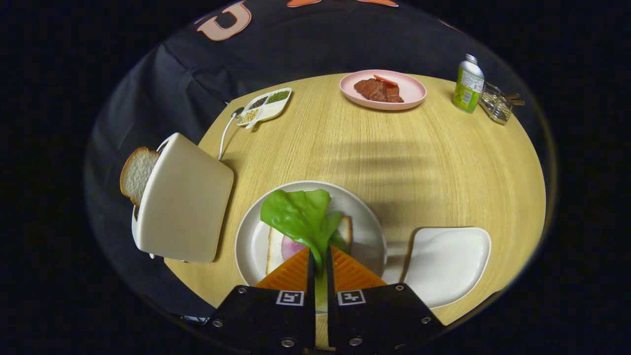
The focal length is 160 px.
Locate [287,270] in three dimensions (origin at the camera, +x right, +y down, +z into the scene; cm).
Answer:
(-2.4, 7.2, 10.0)

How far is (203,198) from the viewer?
0.684 ft

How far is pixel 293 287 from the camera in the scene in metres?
0.080

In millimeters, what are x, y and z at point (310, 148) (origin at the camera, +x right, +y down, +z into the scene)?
(-18, -74, 283)

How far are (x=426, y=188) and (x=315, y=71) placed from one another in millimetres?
649

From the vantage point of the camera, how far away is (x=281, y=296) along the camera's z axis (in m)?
0.064

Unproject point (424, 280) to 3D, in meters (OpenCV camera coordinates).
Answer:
(0.127, 0.135, 0.132)

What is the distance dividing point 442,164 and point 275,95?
0.479m

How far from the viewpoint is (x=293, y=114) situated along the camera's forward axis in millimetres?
352

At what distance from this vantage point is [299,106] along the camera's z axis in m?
0.363

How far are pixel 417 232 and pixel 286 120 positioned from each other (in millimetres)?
360

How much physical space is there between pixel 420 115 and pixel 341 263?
0.322m

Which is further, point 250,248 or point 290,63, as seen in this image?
point 290,63

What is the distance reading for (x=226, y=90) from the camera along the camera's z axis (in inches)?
27.15

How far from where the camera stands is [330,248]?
0.138 metres

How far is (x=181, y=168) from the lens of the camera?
167 millimetres

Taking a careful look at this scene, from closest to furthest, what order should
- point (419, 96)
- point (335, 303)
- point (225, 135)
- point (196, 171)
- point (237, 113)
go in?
1. point (335, 303)
2. point (196, 171)
3. point (419, 96)
4. point (225, 135)
5. point (237, 113)

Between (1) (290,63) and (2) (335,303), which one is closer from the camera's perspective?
(2) (335,303)

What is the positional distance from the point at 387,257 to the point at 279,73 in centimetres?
84.2

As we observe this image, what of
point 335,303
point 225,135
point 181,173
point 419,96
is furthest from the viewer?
point 225,135

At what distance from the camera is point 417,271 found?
14.2cm

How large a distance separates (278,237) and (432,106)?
1.350 feet
